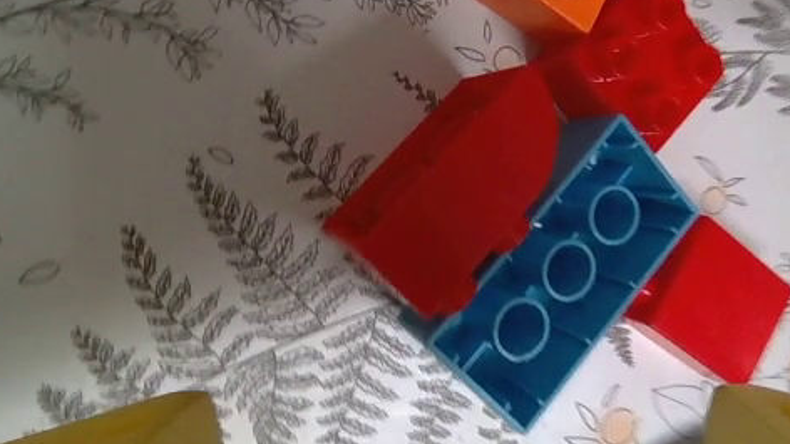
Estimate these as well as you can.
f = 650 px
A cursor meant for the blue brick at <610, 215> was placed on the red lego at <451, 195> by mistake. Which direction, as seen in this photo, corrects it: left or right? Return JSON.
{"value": "right"}
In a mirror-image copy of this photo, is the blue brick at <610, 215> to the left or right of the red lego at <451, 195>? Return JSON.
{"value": "left"}
